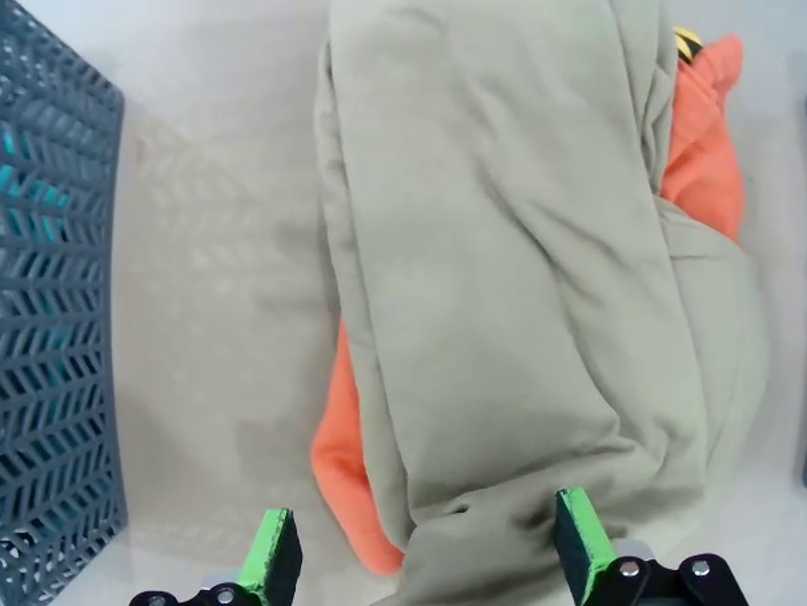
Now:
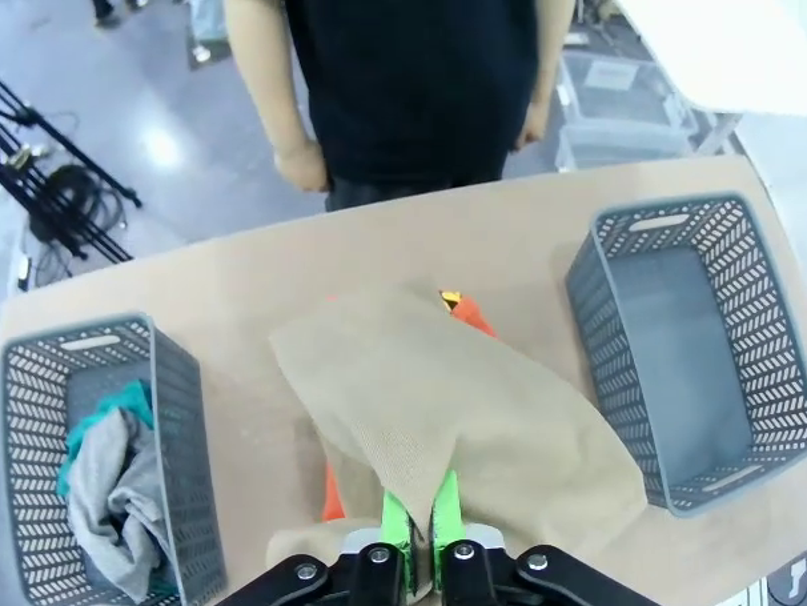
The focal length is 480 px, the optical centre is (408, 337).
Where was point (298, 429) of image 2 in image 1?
[297, 247]
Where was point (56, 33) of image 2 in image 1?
out of view
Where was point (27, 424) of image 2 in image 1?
out of view
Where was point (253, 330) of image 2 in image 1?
[237, 41]
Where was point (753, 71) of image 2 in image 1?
out of view
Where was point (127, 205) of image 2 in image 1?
out of view
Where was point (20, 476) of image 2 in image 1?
out of view
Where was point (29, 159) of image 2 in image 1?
out of view
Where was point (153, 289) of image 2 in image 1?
out of view
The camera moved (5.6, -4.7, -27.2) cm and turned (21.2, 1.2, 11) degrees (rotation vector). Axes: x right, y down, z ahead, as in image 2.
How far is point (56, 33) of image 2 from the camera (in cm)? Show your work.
Match in image 1: out of view, so can't triangulate
Depth: about 185.3 cm
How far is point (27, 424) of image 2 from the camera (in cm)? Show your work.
Match in image 1: out of view, so can't triangulate
Depth: about 42.5 cm
